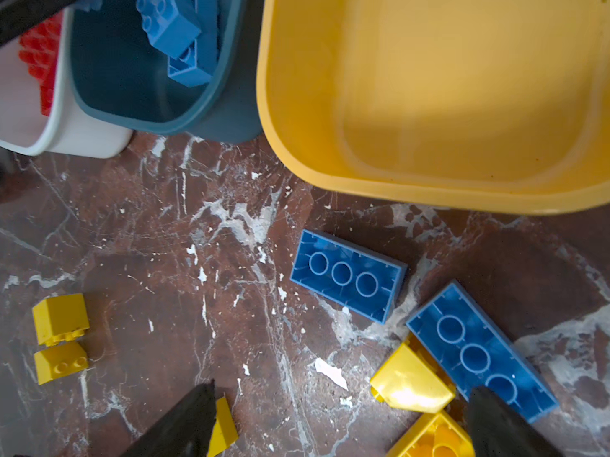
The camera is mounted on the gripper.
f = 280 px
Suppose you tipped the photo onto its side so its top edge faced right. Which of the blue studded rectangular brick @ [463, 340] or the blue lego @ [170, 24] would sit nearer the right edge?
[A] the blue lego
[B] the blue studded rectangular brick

A

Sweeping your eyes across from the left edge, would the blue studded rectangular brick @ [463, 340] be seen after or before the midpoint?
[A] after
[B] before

A

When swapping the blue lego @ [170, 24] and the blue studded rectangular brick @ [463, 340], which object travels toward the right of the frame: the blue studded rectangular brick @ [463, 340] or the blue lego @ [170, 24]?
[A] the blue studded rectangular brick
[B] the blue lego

B

